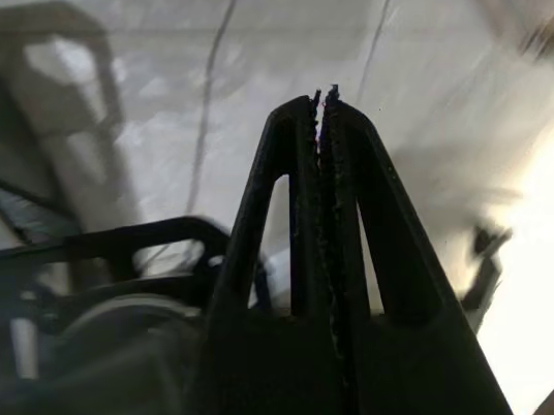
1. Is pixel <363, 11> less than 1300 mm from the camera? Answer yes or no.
yes
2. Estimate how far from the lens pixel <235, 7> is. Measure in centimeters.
Approximately 67.7 cm.
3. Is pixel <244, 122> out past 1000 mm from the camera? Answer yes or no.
no
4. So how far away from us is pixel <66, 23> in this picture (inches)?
Around 25.3 in.
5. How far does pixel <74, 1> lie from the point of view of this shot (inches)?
Maybe 24.8 in.
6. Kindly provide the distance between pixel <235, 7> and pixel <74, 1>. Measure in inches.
I'd say 6.4 in.
